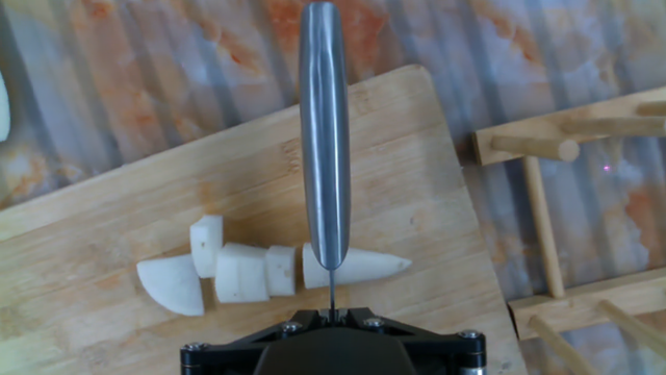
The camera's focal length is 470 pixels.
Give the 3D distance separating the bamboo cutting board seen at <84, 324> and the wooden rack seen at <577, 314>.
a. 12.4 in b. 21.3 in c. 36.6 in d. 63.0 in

a

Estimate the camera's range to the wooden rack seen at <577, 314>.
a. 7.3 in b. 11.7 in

b

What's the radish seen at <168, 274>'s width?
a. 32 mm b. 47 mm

a

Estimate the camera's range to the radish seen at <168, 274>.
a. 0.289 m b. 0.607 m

a

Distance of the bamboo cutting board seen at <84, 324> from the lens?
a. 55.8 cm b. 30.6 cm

b

